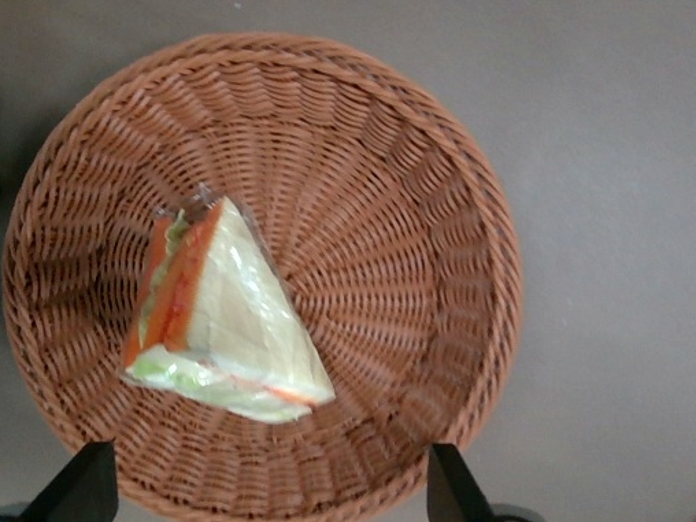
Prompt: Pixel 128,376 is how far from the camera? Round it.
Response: About 34 centimeters

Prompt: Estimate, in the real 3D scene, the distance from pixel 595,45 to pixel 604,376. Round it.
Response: About 22 centimeters

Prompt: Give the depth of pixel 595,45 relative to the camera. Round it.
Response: About 34 centimeters

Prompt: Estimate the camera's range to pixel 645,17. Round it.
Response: About 34 centimeters

